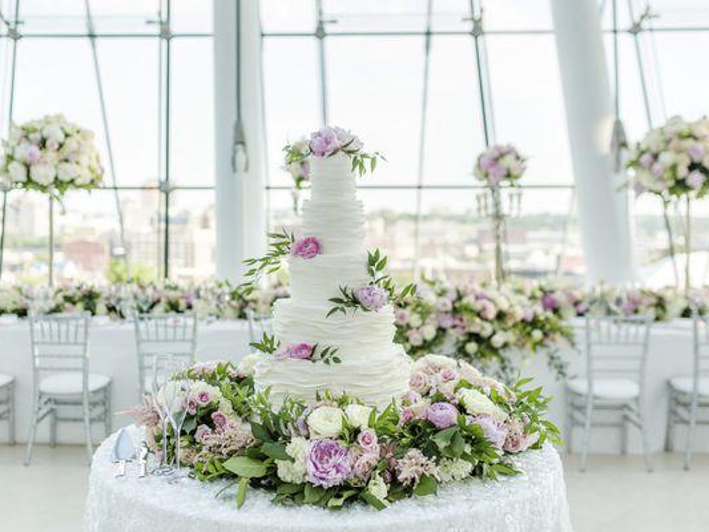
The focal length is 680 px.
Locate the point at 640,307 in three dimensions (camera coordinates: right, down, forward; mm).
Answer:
(2059, 302, 4916)

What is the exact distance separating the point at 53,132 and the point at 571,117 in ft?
16.3

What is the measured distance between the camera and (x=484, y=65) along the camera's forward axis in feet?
29.5

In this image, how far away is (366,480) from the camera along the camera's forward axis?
1.60m

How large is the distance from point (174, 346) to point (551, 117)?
652cm

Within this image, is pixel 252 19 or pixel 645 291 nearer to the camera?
pixel 645 291

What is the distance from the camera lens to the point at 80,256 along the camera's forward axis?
30.5ft

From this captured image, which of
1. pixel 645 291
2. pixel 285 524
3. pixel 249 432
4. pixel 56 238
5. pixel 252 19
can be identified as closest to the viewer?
pixel 285 524

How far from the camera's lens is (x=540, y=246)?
9.25 m

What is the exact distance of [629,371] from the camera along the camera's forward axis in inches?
186

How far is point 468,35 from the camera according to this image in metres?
8.90

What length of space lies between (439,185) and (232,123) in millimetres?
2865

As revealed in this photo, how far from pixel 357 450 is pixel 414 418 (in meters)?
0.24

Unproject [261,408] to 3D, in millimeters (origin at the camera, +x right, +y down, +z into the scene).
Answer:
(-252, 387, 1844)

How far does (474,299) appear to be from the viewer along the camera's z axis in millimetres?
4332

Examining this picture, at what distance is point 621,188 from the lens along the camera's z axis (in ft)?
19.2

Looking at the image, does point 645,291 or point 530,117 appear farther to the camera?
point 530,117

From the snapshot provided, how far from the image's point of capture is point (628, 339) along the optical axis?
15.4ft

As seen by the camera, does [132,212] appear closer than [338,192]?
No

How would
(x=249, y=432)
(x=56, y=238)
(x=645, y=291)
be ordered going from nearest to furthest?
(x=249, y=432) < (x=645, y=291) < (x=56, y=238)

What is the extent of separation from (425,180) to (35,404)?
18.9ft

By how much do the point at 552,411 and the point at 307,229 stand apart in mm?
3441

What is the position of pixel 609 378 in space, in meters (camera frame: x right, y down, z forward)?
(1.77, 0.78, 4.72)
